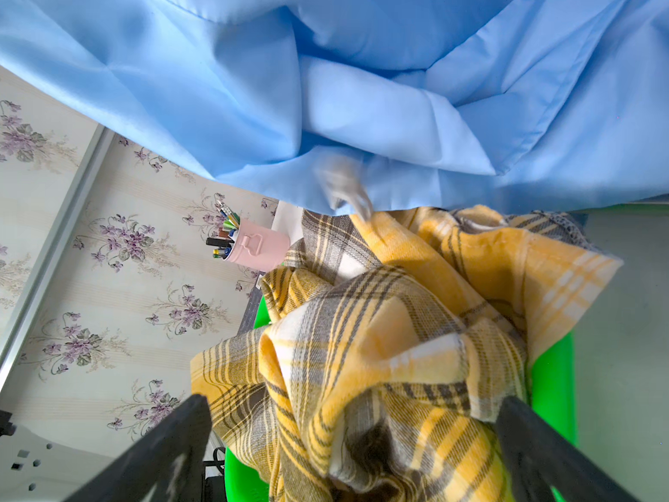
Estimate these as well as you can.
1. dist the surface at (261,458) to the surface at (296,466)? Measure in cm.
about 14.4 cm
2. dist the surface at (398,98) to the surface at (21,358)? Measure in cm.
about 80.2 cm
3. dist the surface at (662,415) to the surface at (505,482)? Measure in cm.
about 11.6 cm
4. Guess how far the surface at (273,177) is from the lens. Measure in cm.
about 16.9 cm
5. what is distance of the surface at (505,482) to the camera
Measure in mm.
about 127 mm
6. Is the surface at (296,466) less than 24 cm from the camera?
yes
